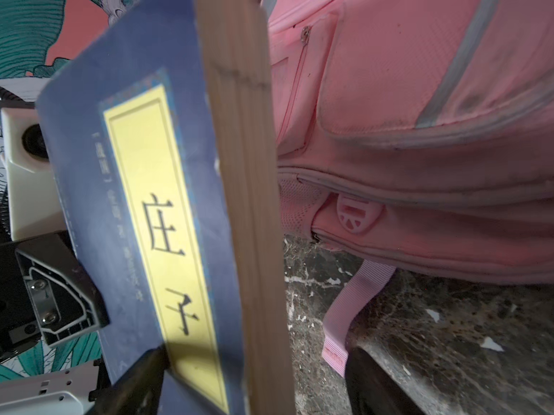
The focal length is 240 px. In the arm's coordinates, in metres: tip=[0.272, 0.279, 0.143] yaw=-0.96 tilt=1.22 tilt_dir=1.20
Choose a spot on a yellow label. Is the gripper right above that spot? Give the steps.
Yellow label: at (139, 121)
Spot straight below the gripper: (249, 361)
Error right in the image ~ 0.032 m (measured in the arm's xy plane; from this camera angle, the point appears left of the landing spot)
Error up in the image ~ 0.057 m
Image right, in the arm's axes = (cos(yaw), sin(yaw)) = (cos(-0.96), sin(-0.96)) = (0.574, -0.819)
Image up, in the arm's axes = (-sin(yaw), cos(yaw)) = (0.819, 0.574)
Move = error right * image right + error up * image up = 0.032 * (0.574, -0.819) + 0.057 * (0.819, 0.574) = (0.065, 0.007) m
Goal = tip + move = (0.272, 0.279) + (0.065, 0.007) = (0.337, 0.286) m
Length of the move = sqrt(0.065**2 + 0.007**2) = 0.065 m
Lined up (within 0.02 m)? 0.065 >= 0.02, so no
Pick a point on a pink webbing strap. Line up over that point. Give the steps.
Pink webbing strap: at (368, 281)
Spot straight below the gripper: (249, 361)
Error right in the image ~ -0.018 m (measured in the arm's xy plane; from this camera angle, the point appears right of the landing spot)
Error up in the image ~ 0.046 m
Image right, in the arm's axes = (cos(yaw), sin(yaw)) = (cos(-0.96), sin(-0.96)) = (0.574, -0.819)
Image up, in the arm's axes = (-sin(yaw), cos(yaw)) = (0.819, 0.574)
Move = error right * image right + error up * image up = -0.018 * (0.574, -0.819) + 0.046 * (0.819, 0.574) = (0.027, 0.041) m
Goal = tip + move = (0.272, 0.279) + (0.027, 0.041) = (0.299, 0.320) m
Length of the move = sqrt(0.027**2 + 0.041**2) = 0.049 m
Lined up before moving (within 0.02 m)? 0.049 >= 0.02, so no
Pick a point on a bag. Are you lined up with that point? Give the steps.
Bag: at (435, 105)
Spot straight below the gripper: (249, 361)
Error right in the image ~ 0.071 m
Error up in the image ~ 0.093 m
Image right, in the arm's axes = (cos(yaw), sin(yaw)) = (cos(-0.96), sin(-0.96)) = (0.574, -0.819)
Image up, in the arm's axes = (-sin(yaw), cos(yaw)) = (0.819, 0.574)
Move = error right * image right + error up * image up = 0.071 * (0.574, -0.819) + 0.093 * (0.819, 0.574) = (0.117, -0.005) m
Goal = tip + move = (0.272, 0.279) + (0.117, -0.005) = (0.389, 0.274) m
Length of the move = sqrt(0.117**2 + (-0.005)**2) = 0.117 m
Lined up (within 0.02 m)? 0.117 >= 0.02, so no
